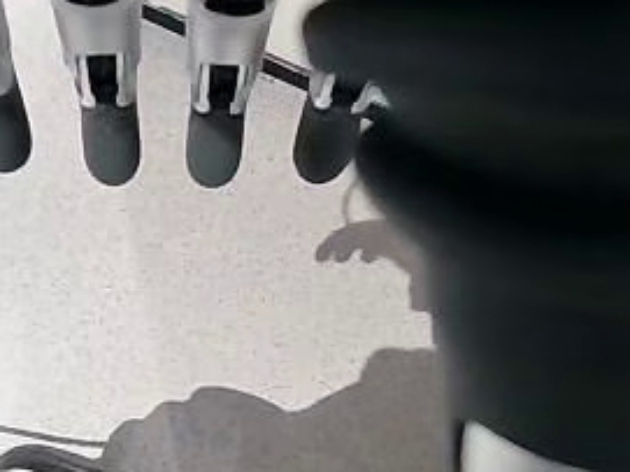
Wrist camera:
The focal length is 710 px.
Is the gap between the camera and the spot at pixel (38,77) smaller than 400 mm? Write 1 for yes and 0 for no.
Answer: 0
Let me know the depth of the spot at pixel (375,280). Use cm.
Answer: 71.7 cm
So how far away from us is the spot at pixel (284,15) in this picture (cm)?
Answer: 66.3 cm
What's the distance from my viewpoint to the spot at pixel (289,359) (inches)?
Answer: 26.2 in
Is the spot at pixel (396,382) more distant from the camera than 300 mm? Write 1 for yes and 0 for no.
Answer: 1
